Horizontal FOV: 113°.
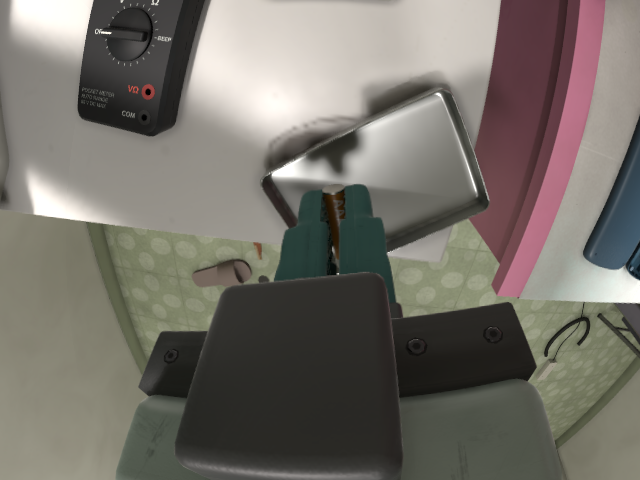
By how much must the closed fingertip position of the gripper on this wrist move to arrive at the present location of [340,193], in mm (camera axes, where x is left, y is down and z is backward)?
(0, -7, 15)

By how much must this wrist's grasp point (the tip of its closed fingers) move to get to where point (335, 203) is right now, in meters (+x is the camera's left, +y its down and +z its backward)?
(0.002, -0.002, 0.013)

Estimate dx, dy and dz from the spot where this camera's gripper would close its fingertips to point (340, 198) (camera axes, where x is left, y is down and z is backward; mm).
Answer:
(0, -5, 14)

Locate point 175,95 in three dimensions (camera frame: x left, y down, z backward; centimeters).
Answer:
(8.3, -8.3, -16.1)

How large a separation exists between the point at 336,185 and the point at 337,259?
0.124 ft

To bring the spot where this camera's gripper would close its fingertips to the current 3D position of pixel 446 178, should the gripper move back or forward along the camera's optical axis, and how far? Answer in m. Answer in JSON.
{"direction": "forward", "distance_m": 0.030}

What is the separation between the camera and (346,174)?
191 millimetres

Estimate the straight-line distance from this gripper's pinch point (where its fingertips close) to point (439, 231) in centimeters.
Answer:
8.7

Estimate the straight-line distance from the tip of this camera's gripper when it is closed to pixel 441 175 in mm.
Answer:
76

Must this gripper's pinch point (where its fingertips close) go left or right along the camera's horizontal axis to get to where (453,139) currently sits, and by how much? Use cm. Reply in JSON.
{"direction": "right", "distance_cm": 7.0}

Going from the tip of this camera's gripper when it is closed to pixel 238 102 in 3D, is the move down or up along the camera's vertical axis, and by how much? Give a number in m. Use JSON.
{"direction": "up", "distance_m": 0.066}

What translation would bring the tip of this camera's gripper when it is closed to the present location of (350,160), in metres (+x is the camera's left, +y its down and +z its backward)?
(-0.009, -0.033, -0.029)

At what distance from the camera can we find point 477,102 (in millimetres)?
162

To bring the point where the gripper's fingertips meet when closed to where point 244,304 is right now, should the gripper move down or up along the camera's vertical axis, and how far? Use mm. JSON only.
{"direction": "down", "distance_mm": 25}

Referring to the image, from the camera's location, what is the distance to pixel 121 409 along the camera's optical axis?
123.5 centimetres

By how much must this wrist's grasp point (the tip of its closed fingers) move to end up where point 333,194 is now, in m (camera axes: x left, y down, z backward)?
(0.003, -0.006, 0.015)

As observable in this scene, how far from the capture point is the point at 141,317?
53.07 inches

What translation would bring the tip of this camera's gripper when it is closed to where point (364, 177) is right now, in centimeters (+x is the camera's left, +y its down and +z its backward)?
(-1.8, -2.4, -3.4)
